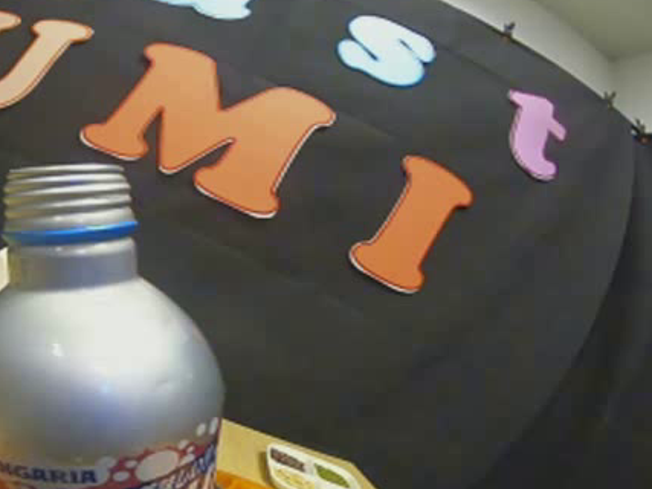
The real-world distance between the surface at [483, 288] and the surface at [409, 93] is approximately 467 millimetres.
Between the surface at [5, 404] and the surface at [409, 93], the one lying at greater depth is the surface at [409, 93].
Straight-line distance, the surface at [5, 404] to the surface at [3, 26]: 1065 millimetres.
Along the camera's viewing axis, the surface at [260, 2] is 946 millimetres out.
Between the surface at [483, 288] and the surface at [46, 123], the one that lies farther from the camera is the surface at [483, 288].
